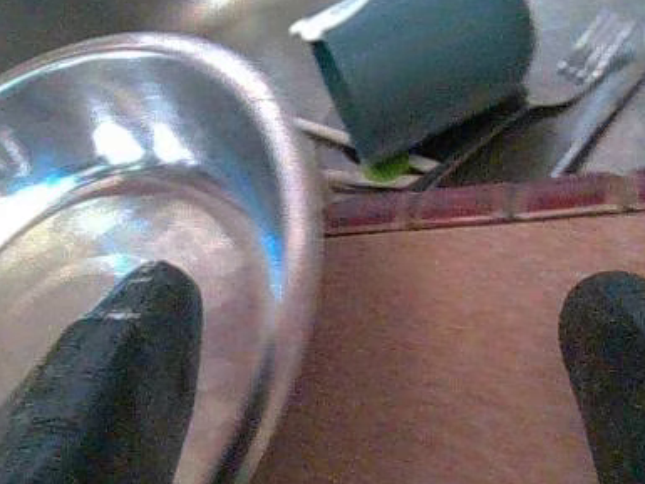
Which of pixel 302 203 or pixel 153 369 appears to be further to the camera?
pixel 302 203

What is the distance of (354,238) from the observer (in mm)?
138

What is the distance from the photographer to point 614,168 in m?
0.299

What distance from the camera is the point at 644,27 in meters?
0.326

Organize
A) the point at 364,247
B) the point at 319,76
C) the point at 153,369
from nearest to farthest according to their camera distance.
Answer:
the point at 153,369 < the point at 364,247 < the point at 319,76

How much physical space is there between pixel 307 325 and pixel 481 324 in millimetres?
33

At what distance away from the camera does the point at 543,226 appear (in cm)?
12.3

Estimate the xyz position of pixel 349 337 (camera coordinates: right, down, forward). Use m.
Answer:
(0.005, 0.018, 0.126)

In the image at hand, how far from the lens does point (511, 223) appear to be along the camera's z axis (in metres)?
0.126

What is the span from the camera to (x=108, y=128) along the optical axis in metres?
0.170

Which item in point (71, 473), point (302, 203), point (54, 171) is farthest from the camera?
point (54, 171)

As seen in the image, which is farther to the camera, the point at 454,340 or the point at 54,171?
the point at 54,171

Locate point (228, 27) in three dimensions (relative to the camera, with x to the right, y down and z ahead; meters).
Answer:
(-0.063, -0.144, 0.460)

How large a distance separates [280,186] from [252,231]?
0.028m

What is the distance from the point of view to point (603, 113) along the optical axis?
314 millimetres

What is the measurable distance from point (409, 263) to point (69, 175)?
0.324 ft

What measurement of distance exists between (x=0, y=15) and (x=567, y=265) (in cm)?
35.5

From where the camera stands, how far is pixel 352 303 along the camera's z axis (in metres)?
0.130

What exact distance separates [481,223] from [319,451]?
5.2cm

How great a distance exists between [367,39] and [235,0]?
199 mm

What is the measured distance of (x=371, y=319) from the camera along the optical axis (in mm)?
126

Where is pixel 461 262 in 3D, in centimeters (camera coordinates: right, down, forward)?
(2.6, 0.4, 12.4)

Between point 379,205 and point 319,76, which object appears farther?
point 319,76
